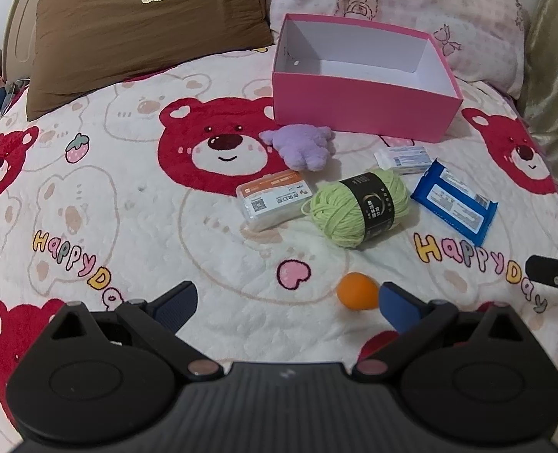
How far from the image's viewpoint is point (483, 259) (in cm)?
32.5

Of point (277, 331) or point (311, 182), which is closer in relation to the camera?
point (277, 331)

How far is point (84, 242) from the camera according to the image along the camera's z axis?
34.6cm

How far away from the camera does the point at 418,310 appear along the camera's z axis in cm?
9.7

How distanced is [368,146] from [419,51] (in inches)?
10.51

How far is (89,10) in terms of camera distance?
41.3 centimetres

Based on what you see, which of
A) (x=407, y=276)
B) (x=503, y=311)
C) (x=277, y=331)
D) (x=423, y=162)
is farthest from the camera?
(x=423, y=162)

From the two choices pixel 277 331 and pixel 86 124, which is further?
pixel 86 124

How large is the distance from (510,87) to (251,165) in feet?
2.253

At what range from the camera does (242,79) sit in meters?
0.493

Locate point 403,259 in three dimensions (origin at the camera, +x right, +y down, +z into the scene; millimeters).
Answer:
(155, 42, 333)

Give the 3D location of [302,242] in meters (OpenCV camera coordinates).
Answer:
(0.029, 0.019, 0.347)

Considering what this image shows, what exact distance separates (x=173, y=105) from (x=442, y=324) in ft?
1.741

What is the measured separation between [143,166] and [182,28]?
0.317 metres

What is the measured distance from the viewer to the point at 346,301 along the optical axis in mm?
293

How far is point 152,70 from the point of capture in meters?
0.509

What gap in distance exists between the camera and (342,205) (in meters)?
0.299

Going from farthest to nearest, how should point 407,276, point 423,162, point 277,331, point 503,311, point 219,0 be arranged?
1. point 219,0
2. point 423,162
3. point 407,276
4. point 277,331
5. point 503,311

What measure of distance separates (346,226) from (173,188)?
0.790 ft

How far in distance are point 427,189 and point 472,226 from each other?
0.280 ft

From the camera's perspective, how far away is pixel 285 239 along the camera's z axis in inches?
13.80

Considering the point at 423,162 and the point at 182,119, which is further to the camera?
the point at 182,119

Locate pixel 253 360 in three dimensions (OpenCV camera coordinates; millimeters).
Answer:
(-27, 142, 281)
